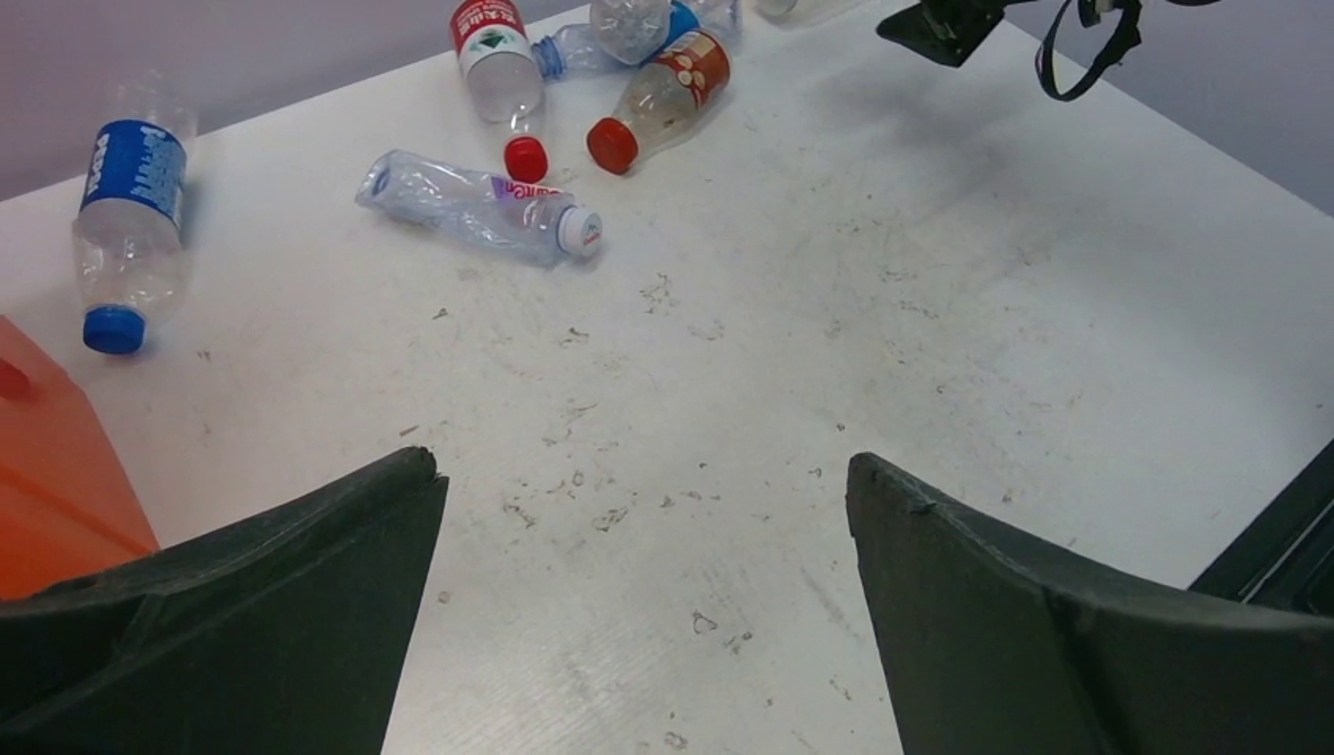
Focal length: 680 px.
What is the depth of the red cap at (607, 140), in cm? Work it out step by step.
Physical size ≈ 4.1 cm
Opposite edges: (593, 126), (631, 164)
Size in the image = √((631 - 593)² + (164 - 126)²) = 54 px
Depth = focal length × physical size / size in the image = 680 × 4.1 / 54 = 51.6 cm
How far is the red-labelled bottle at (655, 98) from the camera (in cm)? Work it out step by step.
Physical size ≈ 6.0 cm
Opposite edges: (634, 78), (688, 131)
Size in the image = √((688 - 634)² + (131 - 78)²) = 76 px
Depth = focal length × physical size / size in the image = 680 × 6.0 / 76 = 53.7 cm
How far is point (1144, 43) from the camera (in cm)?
64.9
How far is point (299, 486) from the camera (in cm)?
40.3
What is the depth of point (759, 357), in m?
0.464
